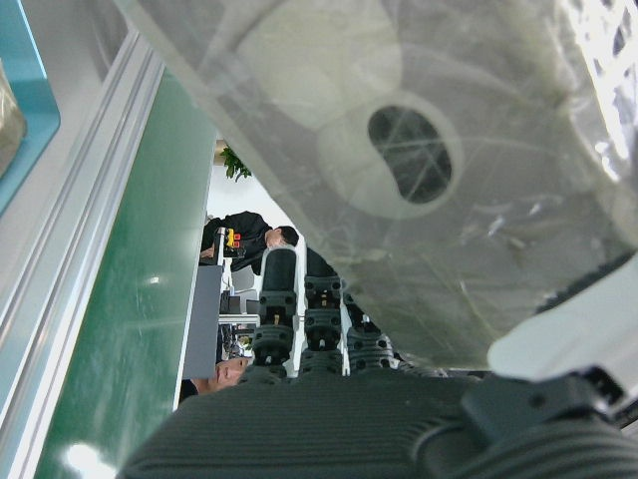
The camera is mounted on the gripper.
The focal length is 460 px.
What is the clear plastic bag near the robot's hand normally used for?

It is normally used for holding or packaging things.

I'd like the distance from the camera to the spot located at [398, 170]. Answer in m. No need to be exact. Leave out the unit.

0.11

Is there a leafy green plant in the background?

Yes, there is.

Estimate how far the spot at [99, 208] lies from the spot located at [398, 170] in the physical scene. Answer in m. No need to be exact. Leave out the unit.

0.27

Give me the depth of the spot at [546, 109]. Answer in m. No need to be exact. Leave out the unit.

0.09

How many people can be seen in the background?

Two people can be seen in the background.

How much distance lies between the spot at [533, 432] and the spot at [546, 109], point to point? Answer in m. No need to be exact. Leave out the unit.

0.06

